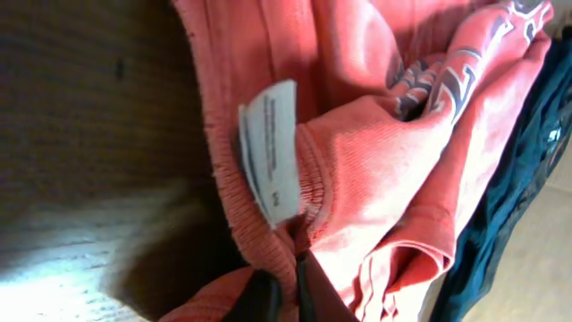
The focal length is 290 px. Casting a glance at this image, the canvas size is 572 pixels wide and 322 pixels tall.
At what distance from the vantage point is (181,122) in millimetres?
92

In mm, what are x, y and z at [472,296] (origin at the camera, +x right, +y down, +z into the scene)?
(329, 240, 513)

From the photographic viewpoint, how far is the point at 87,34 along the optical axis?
0.07 meters

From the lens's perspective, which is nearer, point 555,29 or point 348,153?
point 348,153

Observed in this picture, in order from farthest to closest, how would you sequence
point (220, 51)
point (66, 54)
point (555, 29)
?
point (555, 29)
point (220, 51)
point (66, 54)

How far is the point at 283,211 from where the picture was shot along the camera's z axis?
0.09 m

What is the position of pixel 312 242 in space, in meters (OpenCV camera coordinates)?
(0.008, 0.026, 0.092)

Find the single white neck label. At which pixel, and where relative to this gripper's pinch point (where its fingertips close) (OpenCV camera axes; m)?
(272, 153), offset (-0.003, -0.036, -0.014)

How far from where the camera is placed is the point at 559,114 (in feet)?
1.52

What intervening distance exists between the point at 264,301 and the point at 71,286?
0.210 ft

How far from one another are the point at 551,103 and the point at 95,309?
61.1 cm

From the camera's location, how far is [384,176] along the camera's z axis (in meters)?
0.10

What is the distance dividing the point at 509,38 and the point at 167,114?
0.788ft

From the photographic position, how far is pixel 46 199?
74 millimetres

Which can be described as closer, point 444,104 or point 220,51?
point 220,51

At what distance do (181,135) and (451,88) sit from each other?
4.68 inches

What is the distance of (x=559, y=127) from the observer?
482 millimetres

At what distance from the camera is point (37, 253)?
0.08 m
